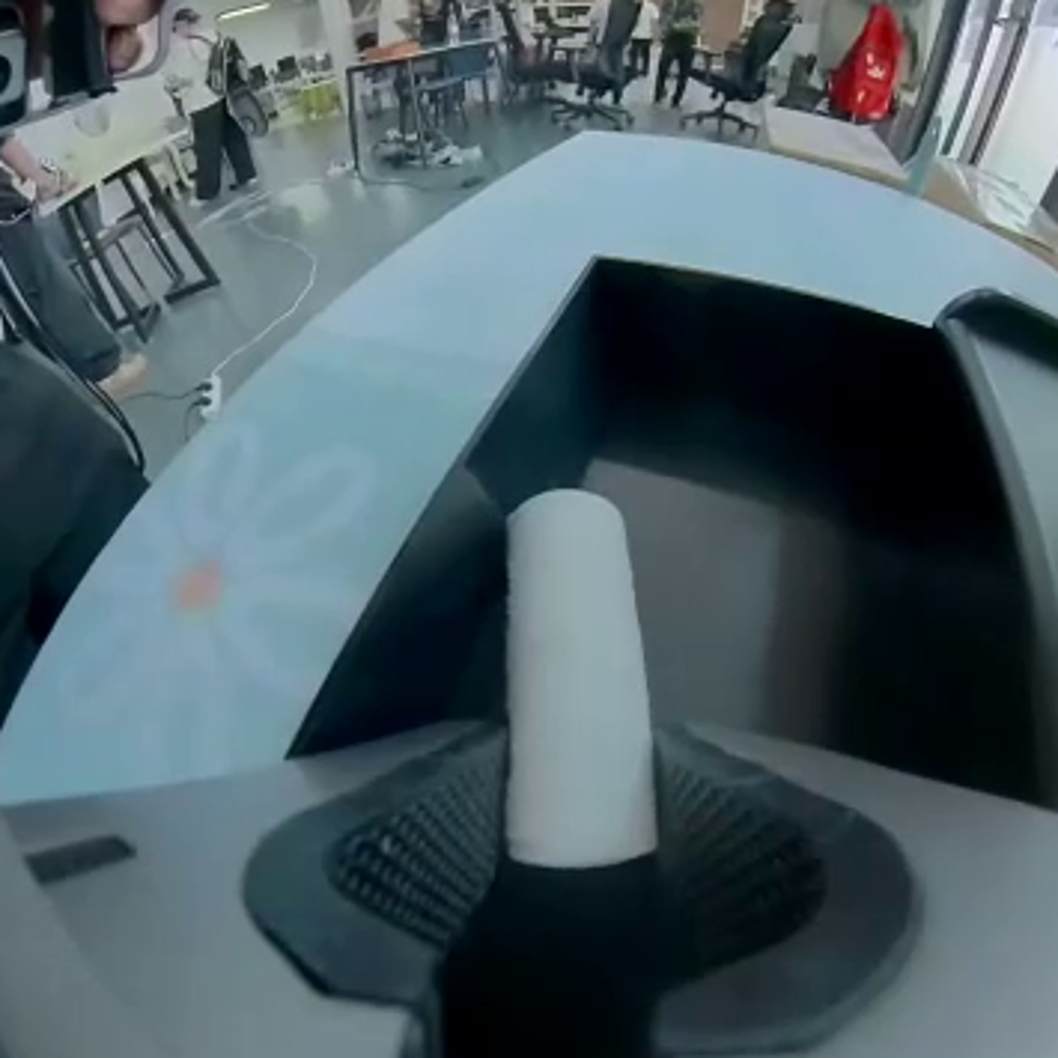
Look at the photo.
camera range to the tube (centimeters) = 10.6
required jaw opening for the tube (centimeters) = 3.4
